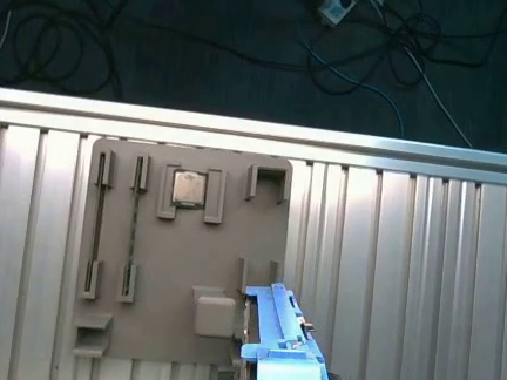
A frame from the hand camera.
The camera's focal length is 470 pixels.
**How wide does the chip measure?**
3.2 centimeters

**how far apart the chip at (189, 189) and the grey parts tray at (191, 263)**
7.5 centimeters

